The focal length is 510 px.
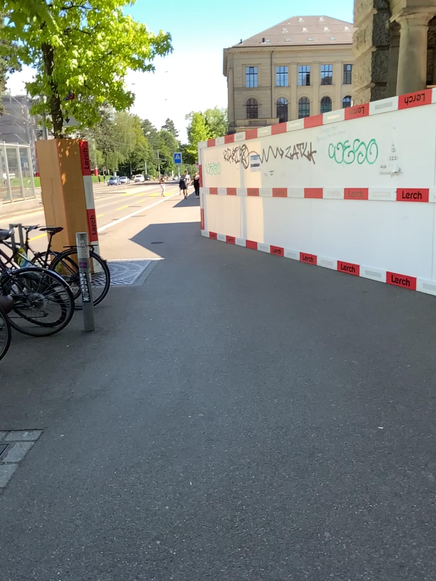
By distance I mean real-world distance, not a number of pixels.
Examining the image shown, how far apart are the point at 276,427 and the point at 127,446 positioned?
839 mm

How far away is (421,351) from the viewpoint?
388 cm

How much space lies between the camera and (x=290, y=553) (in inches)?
76.5

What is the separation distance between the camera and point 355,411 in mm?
3016

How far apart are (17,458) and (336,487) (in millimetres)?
1668

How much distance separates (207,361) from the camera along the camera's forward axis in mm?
3937

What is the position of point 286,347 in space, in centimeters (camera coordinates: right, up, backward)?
(56, -46, -414)

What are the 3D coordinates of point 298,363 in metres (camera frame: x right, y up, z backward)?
(0.60, -0.55, -3.79)

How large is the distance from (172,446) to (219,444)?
0.84 feet

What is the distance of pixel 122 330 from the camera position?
478cm

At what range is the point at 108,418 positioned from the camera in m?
3.12

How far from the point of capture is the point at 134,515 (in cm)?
222

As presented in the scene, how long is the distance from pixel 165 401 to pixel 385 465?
144cm

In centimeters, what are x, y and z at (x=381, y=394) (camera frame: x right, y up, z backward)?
(103, -66, -321)

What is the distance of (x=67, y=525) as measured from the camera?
7.17 feet

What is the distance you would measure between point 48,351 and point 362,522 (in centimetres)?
303

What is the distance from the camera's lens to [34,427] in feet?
10.0

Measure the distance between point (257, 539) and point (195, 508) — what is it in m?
0.33
